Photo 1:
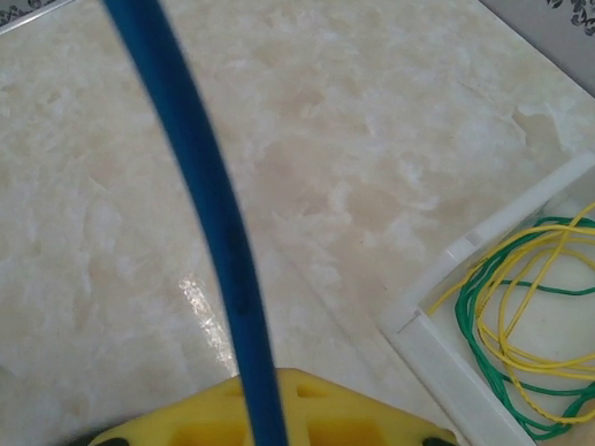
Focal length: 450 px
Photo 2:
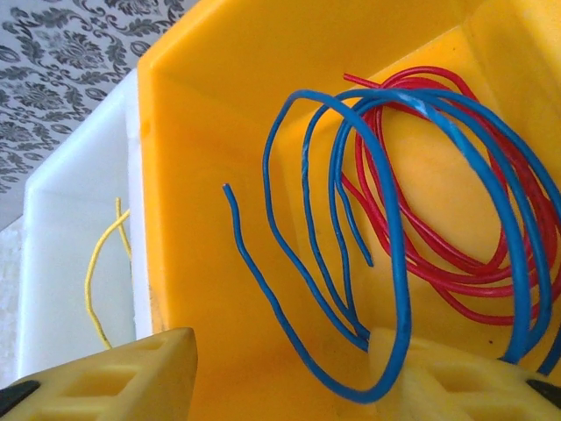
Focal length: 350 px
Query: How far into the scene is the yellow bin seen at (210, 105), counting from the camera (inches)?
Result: Somewhere near 5.8 in.
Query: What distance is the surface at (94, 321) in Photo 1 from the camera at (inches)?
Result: Somewhere near 12.1 in.
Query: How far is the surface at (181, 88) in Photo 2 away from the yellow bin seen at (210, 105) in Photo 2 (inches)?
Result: It's about 0.6 in.
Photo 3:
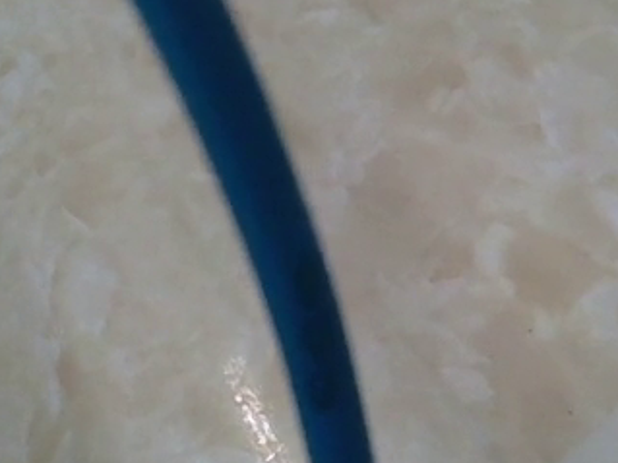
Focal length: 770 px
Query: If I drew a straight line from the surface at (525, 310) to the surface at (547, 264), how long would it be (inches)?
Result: It's about 0.9 in.
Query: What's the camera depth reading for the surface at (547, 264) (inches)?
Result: The depth is 12.4 in.
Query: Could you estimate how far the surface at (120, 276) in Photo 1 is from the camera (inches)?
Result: I'd estimate 12.6 in.
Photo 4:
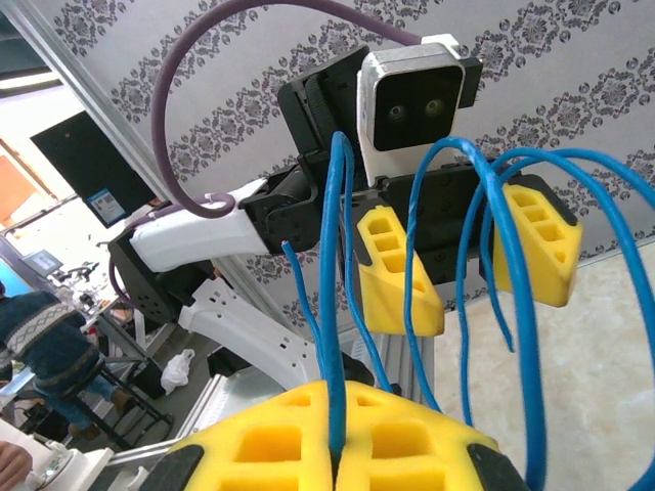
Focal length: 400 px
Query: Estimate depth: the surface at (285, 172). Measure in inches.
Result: 14.7 in, roughly.
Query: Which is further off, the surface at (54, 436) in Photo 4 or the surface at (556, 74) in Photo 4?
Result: The surface at (54, 436) in Photo 4 is the farther one.
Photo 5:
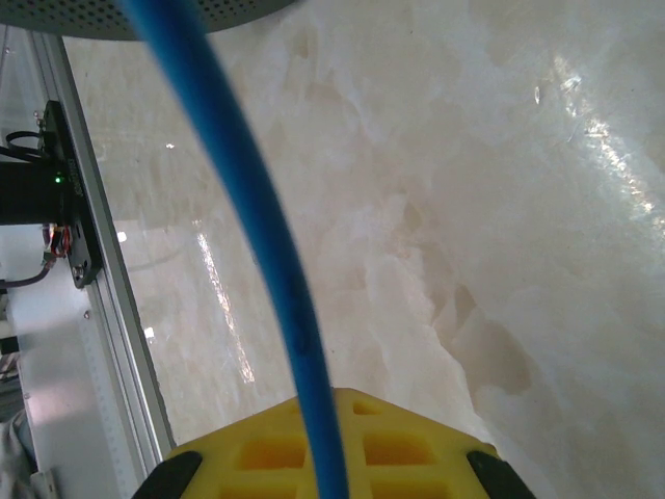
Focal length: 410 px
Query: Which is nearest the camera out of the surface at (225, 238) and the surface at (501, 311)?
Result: The closer one is the surface at (501, 311).
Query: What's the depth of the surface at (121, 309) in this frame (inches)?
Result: The depth is 14.9 in.
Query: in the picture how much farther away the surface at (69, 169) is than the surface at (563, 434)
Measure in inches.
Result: Just about 11.3 in.
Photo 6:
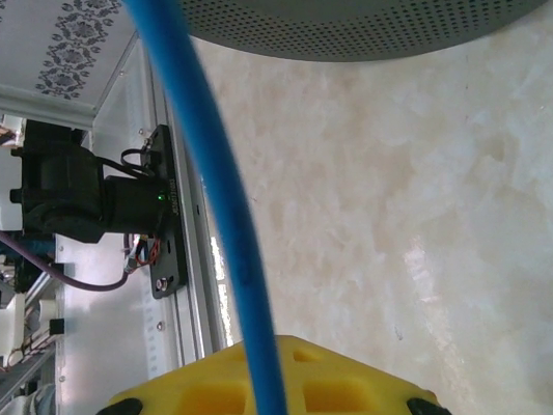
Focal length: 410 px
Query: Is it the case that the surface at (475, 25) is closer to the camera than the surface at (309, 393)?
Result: No.
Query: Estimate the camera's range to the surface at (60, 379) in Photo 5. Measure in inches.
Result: Its depth is about 21.8 in.
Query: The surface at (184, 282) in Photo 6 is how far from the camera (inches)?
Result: 16.5 in, roughly.
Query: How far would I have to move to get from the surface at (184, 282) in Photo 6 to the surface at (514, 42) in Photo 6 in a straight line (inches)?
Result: Somewhere around 13.6 in.
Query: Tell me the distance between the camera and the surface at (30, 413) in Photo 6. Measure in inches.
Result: Estimated at 37.4 in.
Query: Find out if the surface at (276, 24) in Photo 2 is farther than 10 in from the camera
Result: No.
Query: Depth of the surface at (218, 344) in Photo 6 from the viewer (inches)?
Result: It's 14.5 in away.
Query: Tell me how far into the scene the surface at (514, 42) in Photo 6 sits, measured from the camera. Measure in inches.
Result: The depth is 7.6 in.
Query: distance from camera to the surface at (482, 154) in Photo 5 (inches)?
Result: Approximately 5.3 in.
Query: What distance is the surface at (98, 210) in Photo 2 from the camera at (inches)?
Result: 8.4 in.
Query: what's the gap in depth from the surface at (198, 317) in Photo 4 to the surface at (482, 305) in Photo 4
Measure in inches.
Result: Close to 8.0 in.
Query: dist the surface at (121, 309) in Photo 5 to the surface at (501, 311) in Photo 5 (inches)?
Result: I get 13.9 in.
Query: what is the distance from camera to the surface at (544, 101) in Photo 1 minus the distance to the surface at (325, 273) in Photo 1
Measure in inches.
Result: Depth difference is 1.9 in.
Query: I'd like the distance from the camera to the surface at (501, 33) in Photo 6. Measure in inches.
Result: Its depth is about 7.8 in.
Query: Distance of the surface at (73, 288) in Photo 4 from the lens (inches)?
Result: That's 138.8 in.
